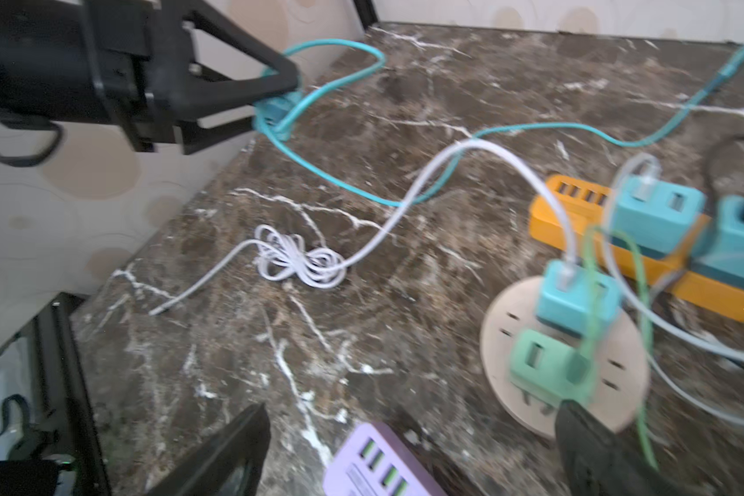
If the wrist rolled 180 degrees so the camera is upside down, would the round beige socket at [505, 335] show up to the left or right of the plug at [274, 111]?
a: left
b: right
a
Imagine a barrier running down the right edge of the frame. Which would be nearer to it sideways, the plug at [274, 111] or the round beige socket at [505, 335]?
a: the plug
b: the round beige socket
b
